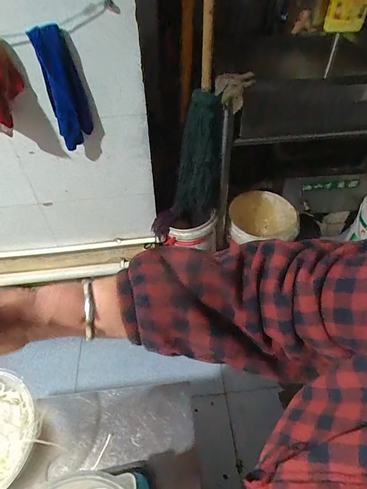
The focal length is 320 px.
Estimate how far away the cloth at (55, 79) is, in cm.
84.9
